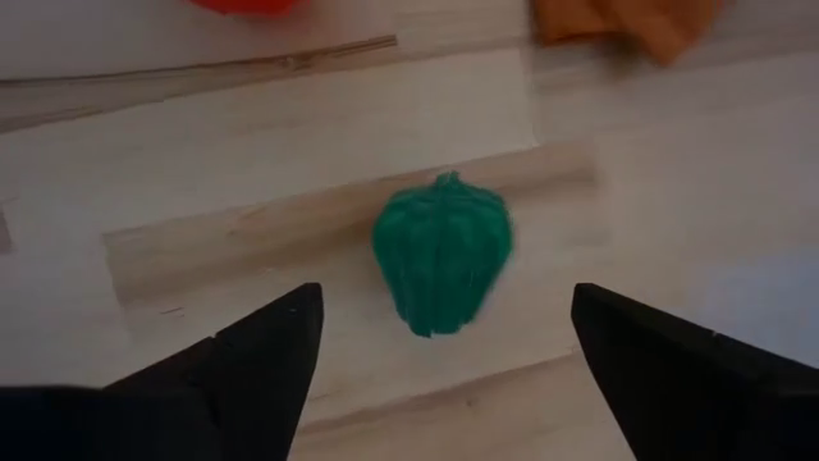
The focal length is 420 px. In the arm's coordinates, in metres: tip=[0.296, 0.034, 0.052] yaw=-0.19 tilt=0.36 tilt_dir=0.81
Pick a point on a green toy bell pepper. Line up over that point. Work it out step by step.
Green toy bell pepper: pixel (442, 254)
Where the gripper would land: (426, 288)
Offset right in the image ≈ 0.004 m
Offset up in the image ≈ 0.012 m
Image right, in the arm's axes = (cos(yaw), sin(yaw)) = (cos(-0.19), sin(-0.19)) = (0.982, -0.189)
Image up, in the arm's axes = (-sin(yaw), cos(yaw)) = (0.189, 0.982)
Move = offset right · image right + offset up · image up = 0.004 · (0.982, -0.189) + 0.012 · (0.189, 0.982) = (0.006, 0.011) m
New position = tip + move = (0.296, 0.034) + (0.006, 0.011) = (0.302, 0.045) m
Length of the move = √(0.006² + 0.011²) = 0.013 m
Already lined up (within 0.02 m)? 0.013 < 0.02, so yes
